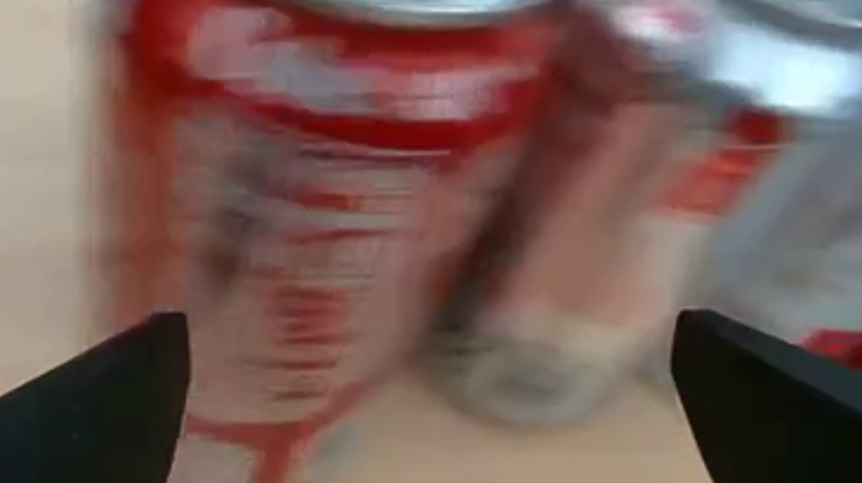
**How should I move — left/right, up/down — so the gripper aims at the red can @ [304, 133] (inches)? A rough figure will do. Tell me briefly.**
About 1 inch to the left and 1 inch up.

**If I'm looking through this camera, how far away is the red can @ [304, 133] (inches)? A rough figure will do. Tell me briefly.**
The depth is 4 inches.

